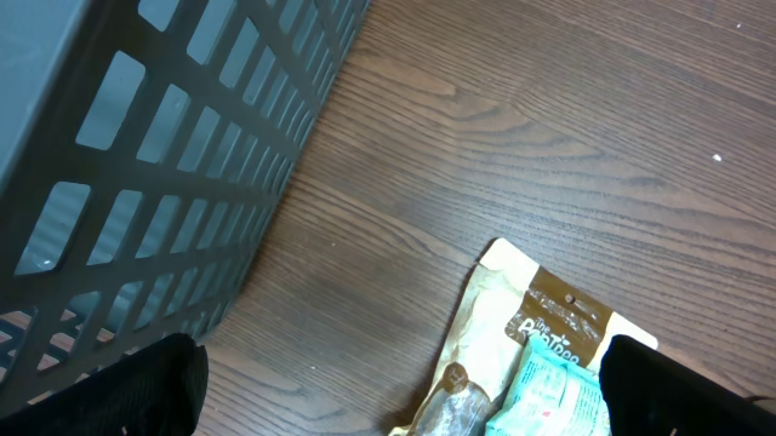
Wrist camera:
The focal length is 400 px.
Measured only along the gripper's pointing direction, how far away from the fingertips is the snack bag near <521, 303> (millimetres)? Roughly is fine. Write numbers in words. one hundred seventy-eight millimetres
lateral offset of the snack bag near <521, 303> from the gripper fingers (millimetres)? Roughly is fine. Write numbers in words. one hundred four millimetres right
